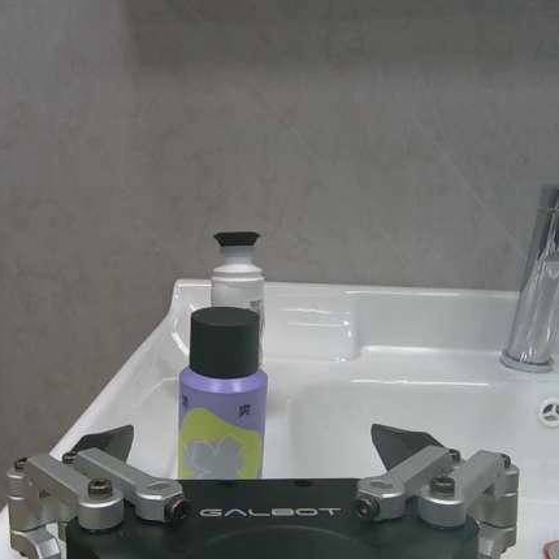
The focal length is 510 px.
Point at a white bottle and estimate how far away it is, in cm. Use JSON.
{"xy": [237, 278], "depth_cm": 36.6}
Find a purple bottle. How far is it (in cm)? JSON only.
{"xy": [222, 394], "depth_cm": 22.6}
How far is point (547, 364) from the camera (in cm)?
52.5
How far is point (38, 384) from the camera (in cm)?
66.6
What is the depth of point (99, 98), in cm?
56.9
